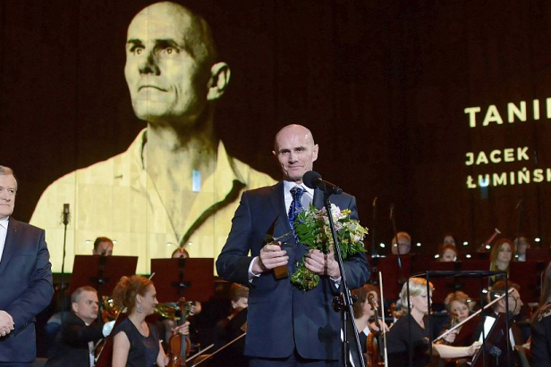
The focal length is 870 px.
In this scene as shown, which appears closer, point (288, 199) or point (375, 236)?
point (288, 199)

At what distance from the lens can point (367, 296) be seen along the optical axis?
607 cm

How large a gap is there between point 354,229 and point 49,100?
7.90 meters

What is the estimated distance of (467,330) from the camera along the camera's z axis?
636 centimetres

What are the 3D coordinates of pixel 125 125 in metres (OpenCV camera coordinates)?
(-1.90, -0.74, 10.95)

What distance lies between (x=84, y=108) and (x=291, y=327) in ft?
26.4

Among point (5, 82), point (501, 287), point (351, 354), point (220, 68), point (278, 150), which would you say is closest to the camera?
point (278, 150)

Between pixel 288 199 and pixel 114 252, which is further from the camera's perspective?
pixel 114 252

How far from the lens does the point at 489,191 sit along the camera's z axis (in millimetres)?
12889

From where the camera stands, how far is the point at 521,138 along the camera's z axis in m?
12.7

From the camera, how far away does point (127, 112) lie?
432 inches

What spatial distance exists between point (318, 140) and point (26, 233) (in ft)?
30.7

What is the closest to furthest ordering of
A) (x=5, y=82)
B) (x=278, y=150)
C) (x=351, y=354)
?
(x=278, y=150) < (x=351, y=354) < (x=5, y=82)

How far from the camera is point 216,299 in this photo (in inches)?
343

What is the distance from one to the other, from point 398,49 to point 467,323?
824cm

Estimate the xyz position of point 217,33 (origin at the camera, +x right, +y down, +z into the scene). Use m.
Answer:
(-0.79, -2.07, 11.92)

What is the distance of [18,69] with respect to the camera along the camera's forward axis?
393 inches

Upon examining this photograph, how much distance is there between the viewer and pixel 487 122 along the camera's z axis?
1298cm

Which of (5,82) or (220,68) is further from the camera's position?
(220,68)

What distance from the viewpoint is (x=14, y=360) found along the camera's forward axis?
3624 mm

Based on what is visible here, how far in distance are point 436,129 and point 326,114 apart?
5.92 feet

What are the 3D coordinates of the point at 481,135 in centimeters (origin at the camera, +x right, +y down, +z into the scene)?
(309, -72, 1302)

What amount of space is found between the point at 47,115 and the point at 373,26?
5.79 m
